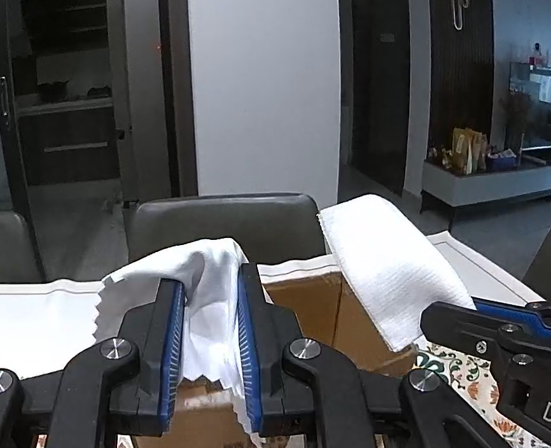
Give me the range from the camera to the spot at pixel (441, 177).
roughly 8.0 feet

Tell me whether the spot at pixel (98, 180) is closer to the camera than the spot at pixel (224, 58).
no

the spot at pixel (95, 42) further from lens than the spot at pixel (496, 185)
yes

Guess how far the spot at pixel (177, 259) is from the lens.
roughly 0.4 feet

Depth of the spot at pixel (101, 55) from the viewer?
roughly 9.9 feet

